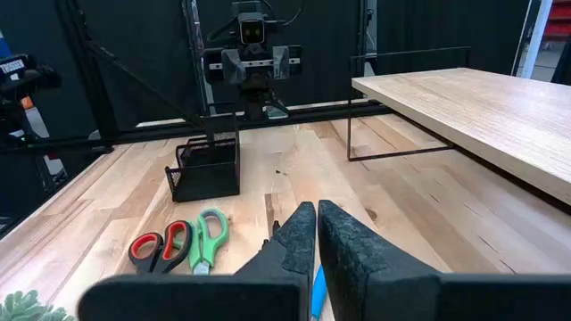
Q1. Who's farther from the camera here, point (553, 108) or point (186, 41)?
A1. Point (186, 41).

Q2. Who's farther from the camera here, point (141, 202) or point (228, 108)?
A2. Point (228, 108).

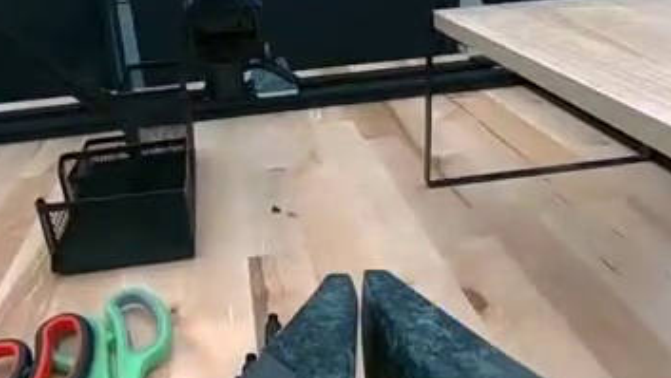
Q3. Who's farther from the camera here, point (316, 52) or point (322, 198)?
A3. Point (316, 52).

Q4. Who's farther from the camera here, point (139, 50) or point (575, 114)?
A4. Point (139, 50).

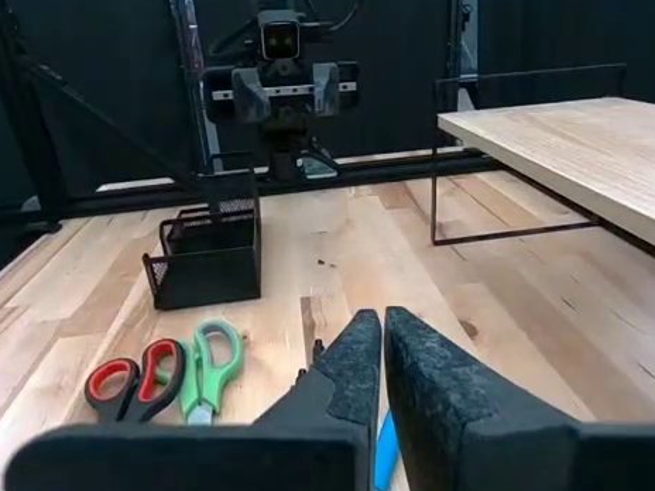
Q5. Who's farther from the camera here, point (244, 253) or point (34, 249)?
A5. Point (34, 249).

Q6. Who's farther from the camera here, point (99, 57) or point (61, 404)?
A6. Point (99, 57).

